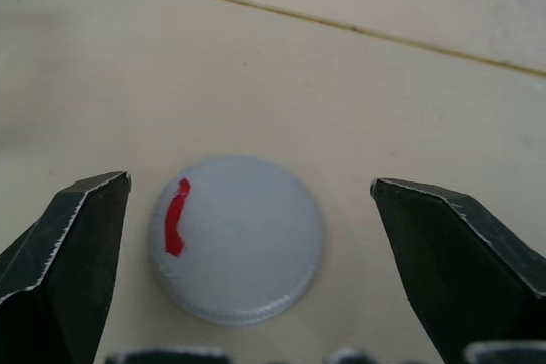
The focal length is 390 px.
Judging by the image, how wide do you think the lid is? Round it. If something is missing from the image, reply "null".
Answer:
About 2 inches
